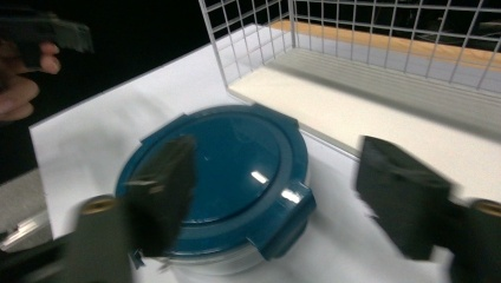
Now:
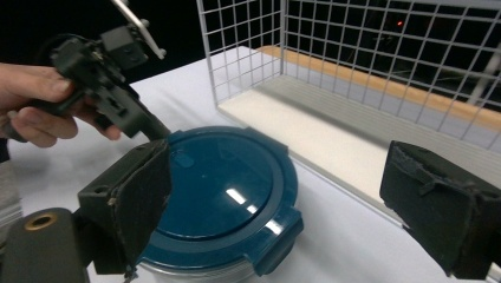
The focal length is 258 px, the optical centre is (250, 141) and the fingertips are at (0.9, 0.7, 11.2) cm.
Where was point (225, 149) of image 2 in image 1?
[229, 127]
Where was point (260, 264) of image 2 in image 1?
[268, 247]
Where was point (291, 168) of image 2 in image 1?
[300, 141]
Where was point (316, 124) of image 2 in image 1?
[332, 95]
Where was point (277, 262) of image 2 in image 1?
[289, 243]
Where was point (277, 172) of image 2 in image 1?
[285, 147]
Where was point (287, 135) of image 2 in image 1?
[301, 109]
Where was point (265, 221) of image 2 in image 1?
[272, 200]
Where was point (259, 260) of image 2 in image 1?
[264, 243]
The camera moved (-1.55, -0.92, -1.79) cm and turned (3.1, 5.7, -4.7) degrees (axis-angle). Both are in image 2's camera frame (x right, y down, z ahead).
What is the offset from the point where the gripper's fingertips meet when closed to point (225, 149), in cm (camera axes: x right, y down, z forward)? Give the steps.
Same point in image 1: (229, 127)
Lens distortion: small
With the camera's turn undone = (229, 127) rotated by (-3.1, -5.7, 4.7) degrees = (204, 138)
Shift in x = 204 - 225 = -21 px
Pixels from centre = 204 - 250 = -46 px
Depth = (focal length * move right - pixels from centre * move ahead) / shift = (258 * (-1.55) - (-46) * (-1.79)) / (-21) = (-399.9 - 82.34) / (-21) = -482.24 / (-21) = 23.0 cm
Right of the camera = (x - centre x) * depth / focal length = (225 - 250) * 23.0 / 258 = -2.2 cm
Down from the camera = (y - centre y) * depth / focal length = (149 - 141) * 23.0 / 258 = 0.7 cm
Offset = (right, down, depth) - fingertips = (-2.2, 0.7, 23.0) - (0.9, 0.7, 11.2) = (-3.1, 0.0, 11.8) cm
Between the fingers? no
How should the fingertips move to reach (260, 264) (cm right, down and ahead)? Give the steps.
Same point in image 1: (268, 247)
Lens distortion: small
With the camera's turn undone = (268, 247) rotated by (-3.1, -5.7, 4.7) degrees = (233, 264)
Shift in x = 233 - 260 = -27 px
Pixels from centre = 233 - 250 = -17 px
Depth = (focal length * move right - pixels from centre * move ahead) / shift = (258 * (-1.55) - (-17) * (-1.79)) / (-27) = (-399.9 - 30.43) / (-27) = -430.33 / (-27) = 15.9 cm
Right of the camera = (x - centre x) * depth / focal length = (260 - 250) * 15.9 / 258 = 0.6 cm
Down from the camera = (y - centre y) * depth / focal length = (264 - 141) * 15.9 / 258 = 7.6 cm
Offset = (right, down, depth) - fingertips = (0.6, 7.6, 15.9) - (0.9, 0.7, 11.2) = (-0.3, 6.9, 4.7) cm
Between the fingers? no
